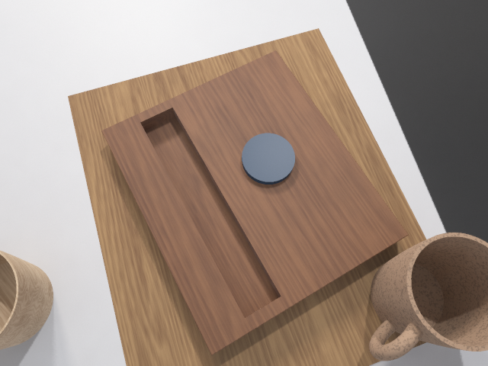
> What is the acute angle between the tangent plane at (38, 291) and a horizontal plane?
86 deg
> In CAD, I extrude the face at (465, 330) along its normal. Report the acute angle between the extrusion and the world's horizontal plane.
3 deg
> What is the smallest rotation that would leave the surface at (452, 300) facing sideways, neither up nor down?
5 deg
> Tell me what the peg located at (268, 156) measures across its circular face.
0.05 m
